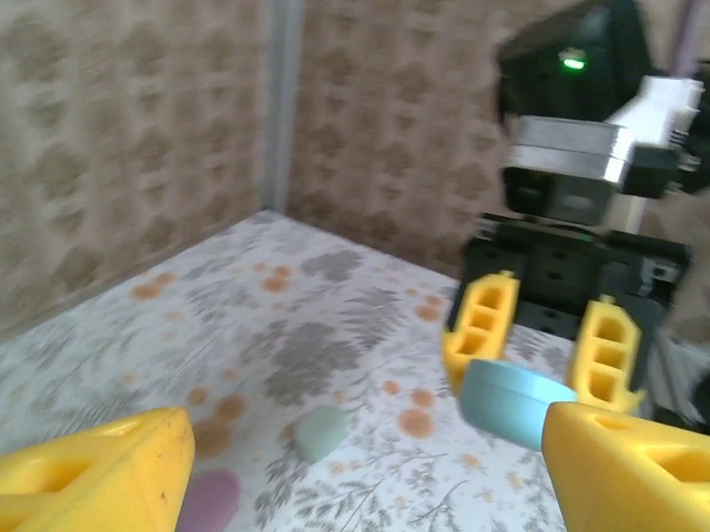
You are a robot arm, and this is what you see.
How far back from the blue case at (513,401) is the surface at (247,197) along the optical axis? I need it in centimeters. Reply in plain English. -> Looks like 74.6 cm.
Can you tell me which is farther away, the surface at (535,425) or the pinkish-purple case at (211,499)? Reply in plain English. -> The pinkish-purple case at (211,499) is deeper.
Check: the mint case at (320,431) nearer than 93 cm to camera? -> Yep.
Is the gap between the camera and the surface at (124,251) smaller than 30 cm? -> Nope.
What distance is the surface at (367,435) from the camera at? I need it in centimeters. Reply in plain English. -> Around 45.7 cm.
